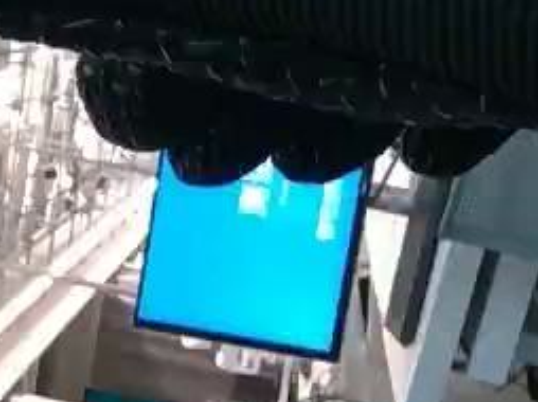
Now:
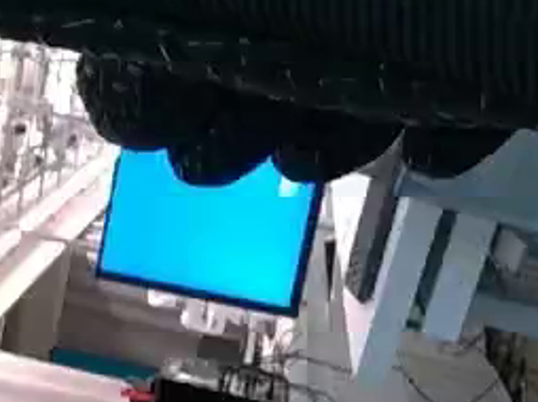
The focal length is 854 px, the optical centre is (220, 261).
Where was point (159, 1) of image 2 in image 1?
on the gripper
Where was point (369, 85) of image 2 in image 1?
on the gripper
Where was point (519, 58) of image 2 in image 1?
on the gripper
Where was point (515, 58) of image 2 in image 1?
on the gripper
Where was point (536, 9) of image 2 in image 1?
on the gripper
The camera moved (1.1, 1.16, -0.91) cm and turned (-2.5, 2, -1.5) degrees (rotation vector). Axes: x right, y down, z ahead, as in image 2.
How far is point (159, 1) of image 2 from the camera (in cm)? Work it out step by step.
Same point in image 1: it moves with the camera, so can't triangulate
Depth ≈ 6.8 cm
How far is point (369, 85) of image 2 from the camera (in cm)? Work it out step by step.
Same point in image 1: it moves with the camera, so can't triangulate
Depth ≈ 6.8 cm
